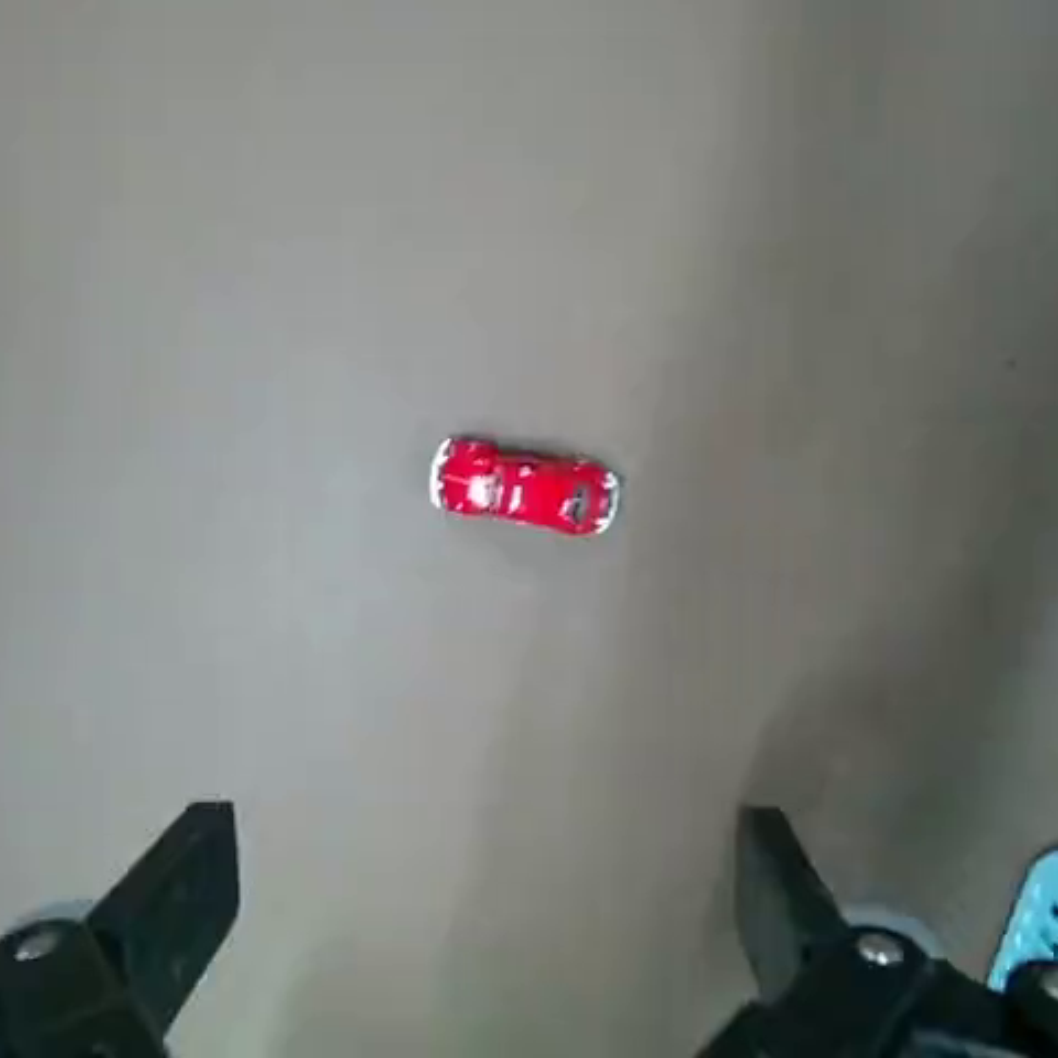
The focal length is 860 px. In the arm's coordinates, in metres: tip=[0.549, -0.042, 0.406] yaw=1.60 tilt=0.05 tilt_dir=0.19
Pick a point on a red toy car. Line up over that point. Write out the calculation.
Red toy car: pixel (565, 494)
Where the gripper would land: (529, 517)
Error right in the picture ≈ 0.022 m
Error up in the picture ≈ 0.014 m
Picture right, in the arm's axes = (cos(yaw), sin(yaw)) = (cos(1.60), sin(1.60)) = (-0.029, 1.000)
Picture up, in the arm's axes = (-sin(yaw), cos(yaw)) = (-1.000, -0.029)
Move = error right × picture right + error up × picture up = 0.022 × (-0.029, 1.000) + 0.014 × (-1.000, -0.029) = (-0.015, 0.022) m
New position = tip + move = (0.549, -0.042) + (-0.015, 0.022) = (0.534, -0.020) m
Length of the move = √((-0.015)² + 0.022²) = 0.027 m
Already lined up (within 0.02 m)? 0.027 ≥ 0.02, so no
